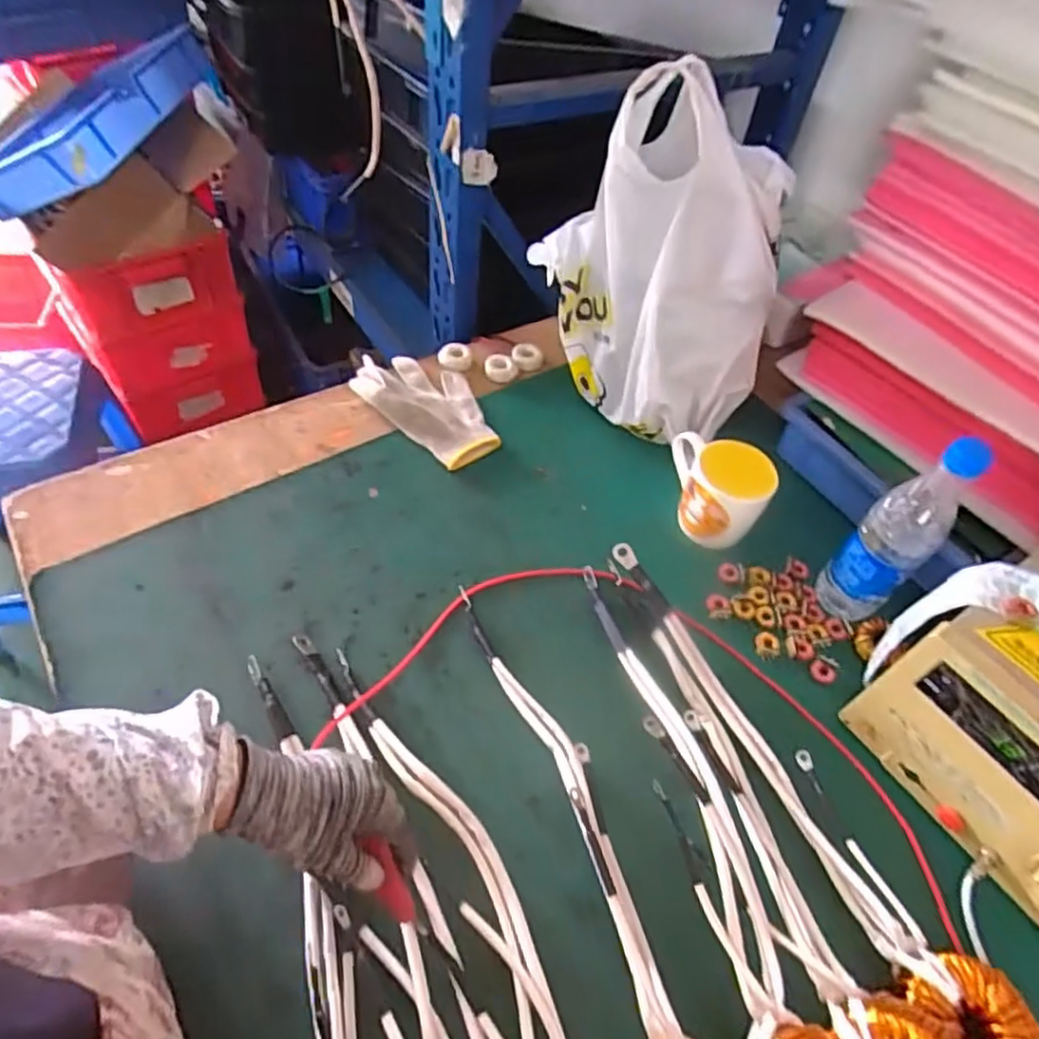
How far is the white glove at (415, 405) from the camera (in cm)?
83.9
